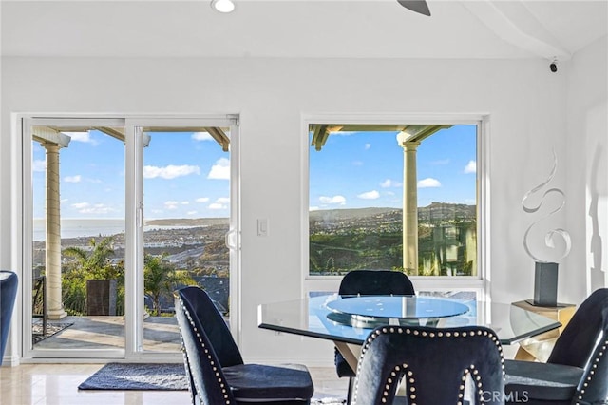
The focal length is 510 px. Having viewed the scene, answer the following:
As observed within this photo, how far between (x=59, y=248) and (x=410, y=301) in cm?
288

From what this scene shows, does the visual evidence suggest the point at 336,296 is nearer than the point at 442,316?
No

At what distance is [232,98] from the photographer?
376cm

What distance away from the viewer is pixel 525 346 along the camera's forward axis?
334cm

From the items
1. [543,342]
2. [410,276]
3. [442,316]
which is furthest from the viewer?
[410,276]

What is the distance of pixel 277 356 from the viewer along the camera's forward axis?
3.74m

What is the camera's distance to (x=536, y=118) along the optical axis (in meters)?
3.75

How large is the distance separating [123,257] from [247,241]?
3.36 ft

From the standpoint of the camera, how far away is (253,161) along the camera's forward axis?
12.3 feet

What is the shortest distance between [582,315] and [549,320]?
16 centimetres

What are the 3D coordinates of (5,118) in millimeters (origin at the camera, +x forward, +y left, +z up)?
(3791, 2209, 621)

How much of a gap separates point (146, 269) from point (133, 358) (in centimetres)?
67

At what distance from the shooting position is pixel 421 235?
3943 mm

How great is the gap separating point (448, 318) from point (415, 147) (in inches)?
80.3

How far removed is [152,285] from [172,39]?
183cm

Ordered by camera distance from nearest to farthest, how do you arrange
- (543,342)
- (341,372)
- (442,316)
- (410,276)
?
1. (442,316)
2. (341,372)
3. (543,342)
4. (410,276)

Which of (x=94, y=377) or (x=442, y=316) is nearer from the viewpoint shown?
(x=442, y=316)

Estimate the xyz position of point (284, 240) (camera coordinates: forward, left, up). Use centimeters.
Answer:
(375, 14, -27)

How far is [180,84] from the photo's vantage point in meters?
3.76

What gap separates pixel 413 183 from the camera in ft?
12.9

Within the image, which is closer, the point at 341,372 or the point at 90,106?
the point at 341,372

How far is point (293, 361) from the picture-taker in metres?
3.75

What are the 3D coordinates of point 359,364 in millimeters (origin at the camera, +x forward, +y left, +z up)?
(1540, -167, -486)
